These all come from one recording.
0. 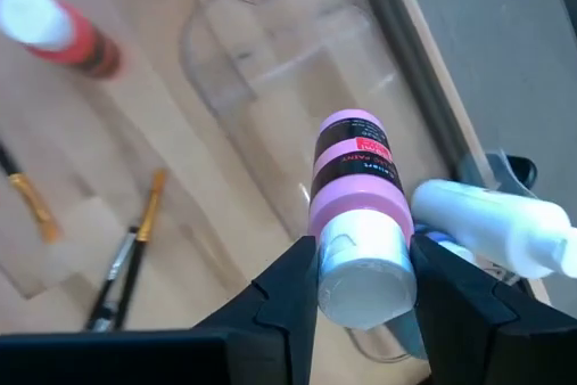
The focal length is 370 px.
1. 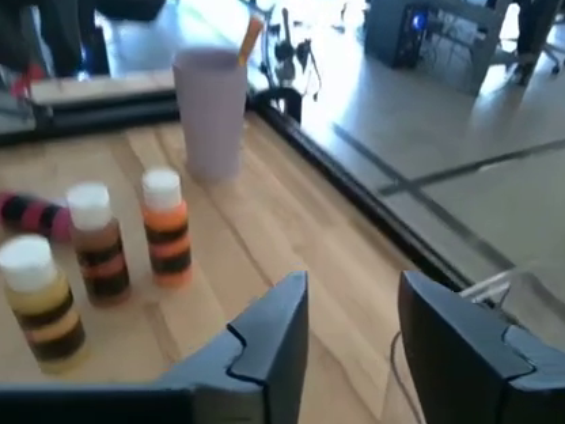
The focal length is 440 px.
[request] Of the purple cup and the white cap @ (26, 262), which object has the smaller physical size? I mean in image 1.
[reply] the white cap
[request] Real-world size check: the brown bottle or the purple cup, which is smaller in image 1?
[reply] the brown bottle
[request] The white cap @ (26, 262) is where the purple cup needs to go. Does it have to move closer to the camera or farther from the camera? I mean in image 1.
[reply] closer
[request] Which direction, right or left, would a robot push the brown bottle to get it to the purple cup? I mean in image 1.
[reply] right
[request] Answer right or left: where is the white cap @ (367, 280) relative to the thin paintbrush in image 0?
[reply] right
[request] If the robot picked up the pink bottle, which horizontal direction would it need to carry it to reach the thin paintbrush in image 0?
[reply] left
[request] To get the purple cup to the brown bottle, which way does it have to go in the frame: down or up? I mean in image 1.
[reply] down
